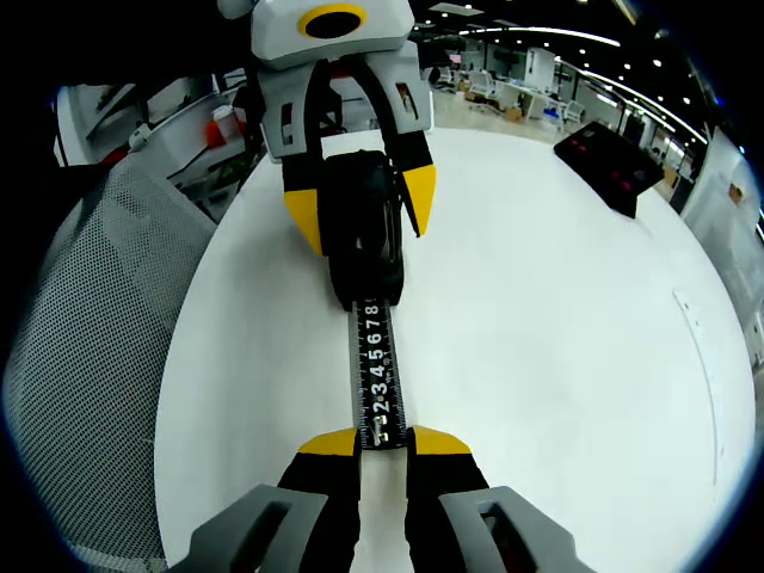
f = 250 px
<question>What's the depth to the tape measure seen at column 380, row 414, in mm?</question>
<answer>117 millimeters</answer>
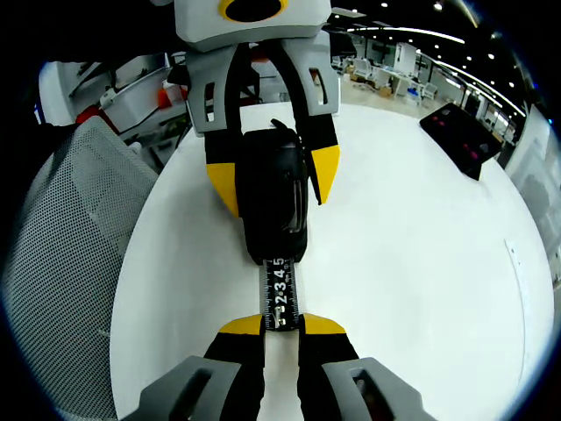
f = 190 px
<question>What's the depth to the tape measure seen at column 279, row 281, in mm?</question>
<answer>130 millimeters</answer>
